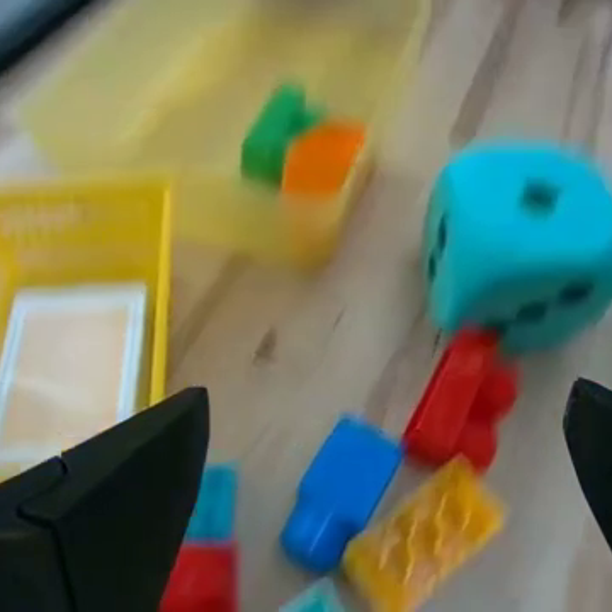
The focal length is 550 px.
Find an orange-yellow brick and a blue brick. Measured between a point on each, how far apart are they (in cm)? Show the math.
Orange-yellow brick: at (427, 531), depth ~ 23.0 cm
Blue brick: at (337, 493), depth ~ 22.5 cm
Gap across the image ~ 4.2 cm
Depth gap = 23.0 - 22.5 = 0.5 cm
Distance = sqrt(gap across the image**2 + depth gap**2) = sqrt(4.2**2 + 0.5**2) = 4.2 cm
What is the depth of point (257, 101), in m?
0.403
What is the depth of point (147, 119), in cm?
38.5
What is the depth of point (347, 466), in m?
0.231
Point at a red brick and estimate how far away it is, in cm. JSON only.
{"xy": [464, 395], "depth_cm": 25.2}
